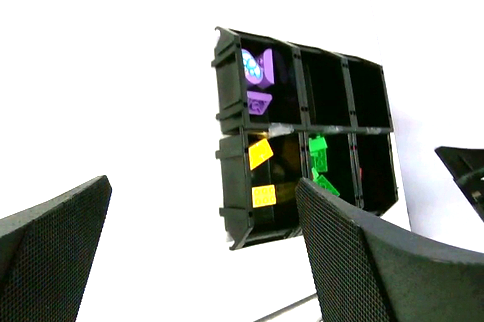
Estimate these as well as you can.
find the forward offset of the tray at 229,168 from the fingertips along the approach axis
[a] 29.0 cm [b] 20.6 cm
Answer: [b] 20.6 cm
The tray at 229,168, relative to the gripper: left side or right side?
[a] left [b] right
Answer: [b] right
